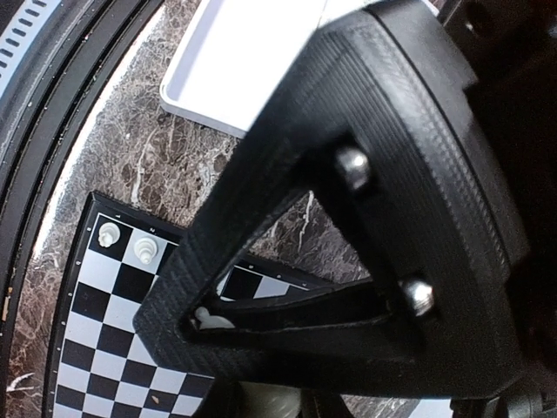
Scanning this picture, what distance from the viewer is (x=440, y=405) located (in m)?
0.47

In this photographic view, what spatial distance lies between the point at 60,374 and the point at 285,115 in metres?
0.32

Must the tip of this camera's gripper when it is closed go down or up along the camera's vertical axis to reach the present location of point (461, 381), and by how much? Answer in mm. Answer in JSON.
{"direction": "up", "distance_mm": 23}

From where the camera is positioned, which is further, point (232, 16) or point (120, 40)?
point (232, 16)

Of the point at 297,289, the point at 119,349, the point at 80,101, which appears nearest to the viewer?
the point at 80,101

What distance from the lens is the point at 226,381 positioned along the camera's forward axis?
0.07m

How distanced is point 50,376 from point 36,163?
0.683ft

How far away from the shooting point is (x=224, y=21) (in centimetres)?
24.2

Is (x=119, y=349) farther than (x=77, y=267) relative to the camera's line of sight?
Yes

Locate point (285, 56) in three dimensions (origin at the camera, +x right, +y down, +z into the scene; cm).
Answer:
(1.5, -15.2, 26.9)

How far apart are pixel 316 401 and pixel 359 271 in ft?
0.99

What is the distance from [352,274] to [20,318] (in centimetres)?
37.0

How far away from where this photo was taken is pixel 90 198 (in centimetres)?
21.3

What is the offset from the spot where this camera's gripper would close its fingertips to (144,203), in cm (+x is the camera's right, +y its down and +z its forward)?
(-11.1, -5.7, 15.2)

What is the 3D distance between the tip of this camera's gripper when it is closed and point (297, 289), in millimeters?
209

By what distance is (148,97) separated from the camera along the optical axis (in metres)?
0.23

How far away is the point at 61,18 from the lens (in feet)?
0.60

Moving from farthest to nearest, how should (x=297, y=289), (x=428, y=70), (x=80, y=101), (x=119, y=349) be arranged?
(x=297, y=289) > (x=119, y=349) > (x=80, y=101) > (x=428, y=70)

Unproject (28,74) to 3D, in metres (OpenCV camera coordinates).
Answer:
(-0.212, -0.118, 0.183)

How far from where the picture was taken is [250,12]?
248mm

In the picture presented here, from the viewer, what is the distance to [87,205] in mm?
213

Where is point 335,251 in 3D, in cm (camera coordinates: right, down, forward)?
(7.3, 4.7, 33.0)

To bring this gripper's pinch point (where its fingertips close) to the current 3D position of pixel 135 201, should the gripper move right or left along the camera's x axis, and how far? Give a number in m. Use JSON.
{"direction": "left", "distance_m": 0.118}

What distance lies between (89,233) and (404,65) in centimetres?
25.0

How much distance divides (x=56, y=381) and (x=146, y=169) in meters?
0.24

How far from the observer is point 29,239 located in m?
0.21
